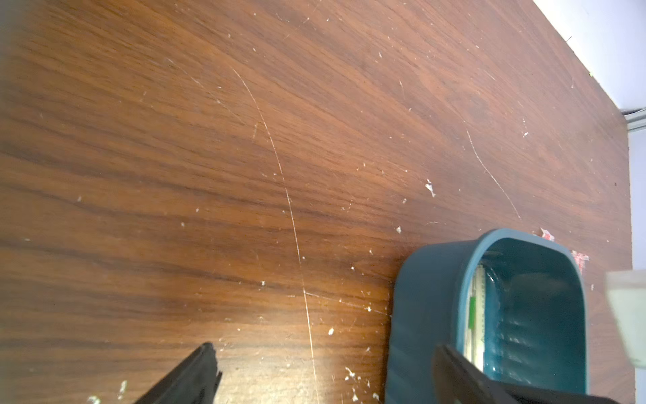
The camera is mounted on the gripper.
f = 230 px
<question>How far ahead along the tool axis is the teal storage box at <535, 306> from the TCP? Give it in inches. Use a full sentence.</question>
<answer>Moving straight along its axis, the tool tip reaches the level of the teal storage box at <535, 306> after 3 in.</answer>
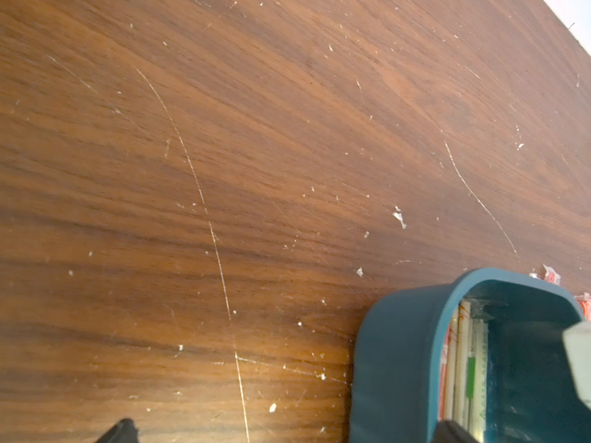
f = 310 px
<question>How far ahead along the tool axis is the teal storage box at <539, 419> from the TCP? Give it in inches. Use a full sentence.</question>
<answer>Moving straight along its axis, the tool tip reaches the level of the teal storage box at <539, 419> after 3 in.</answer>
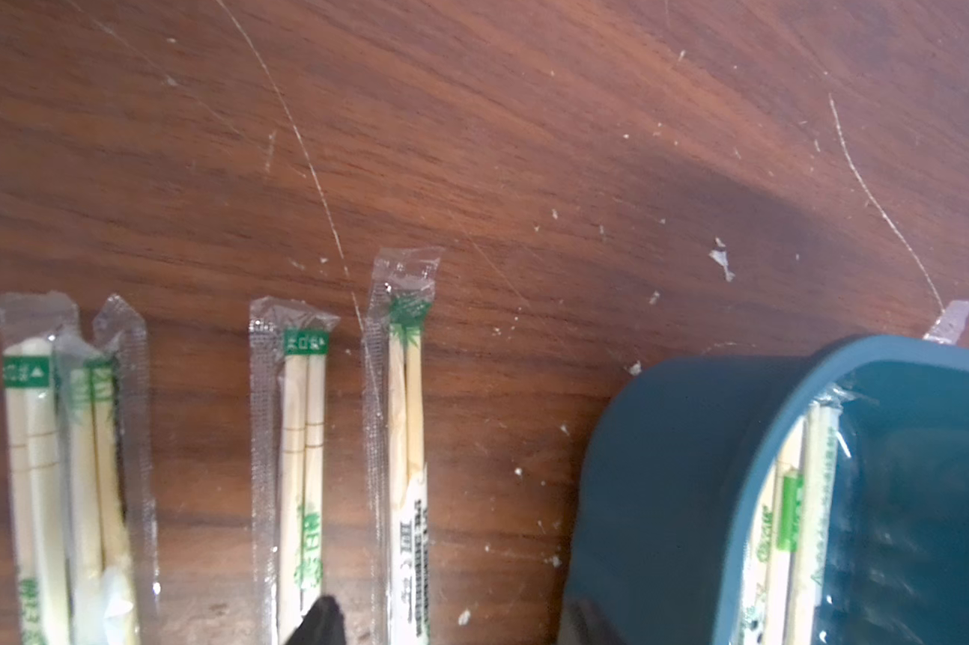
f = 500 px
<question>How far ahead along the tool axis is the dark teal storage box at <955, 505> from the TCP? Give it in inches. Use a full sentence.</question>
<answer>Moving straight along its axis, the tool tip reaches the level of the dark teal storage box at <955, 505> after 3 in.</answer>
